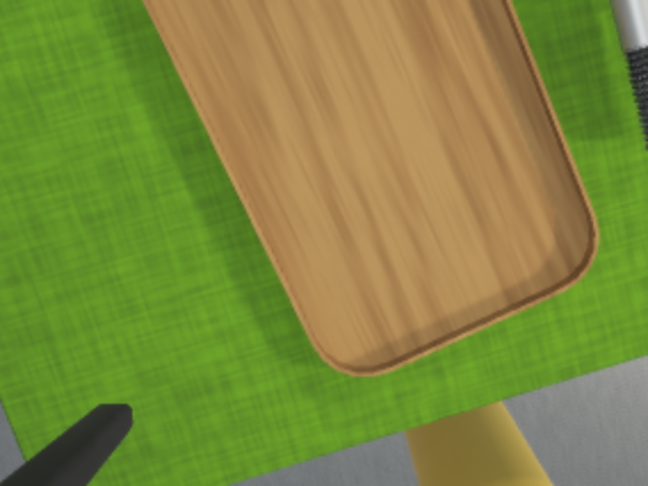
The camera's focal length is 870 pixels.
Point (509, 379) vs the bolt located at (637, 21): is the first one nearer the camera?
no
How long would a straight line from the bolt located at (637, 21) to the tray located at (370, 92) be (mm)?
Looks like 126 millimeters.
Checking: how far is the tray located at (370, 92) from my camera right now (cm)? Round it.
Roughly 41 centimeters from the viewpoint.
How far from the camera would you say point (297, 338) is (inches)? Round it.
I'd estimate 17 inches.
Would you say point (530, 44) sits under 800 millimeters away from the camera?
yes
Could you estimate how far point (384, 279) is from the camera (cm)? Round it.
Somewhere near 43 centimeters.
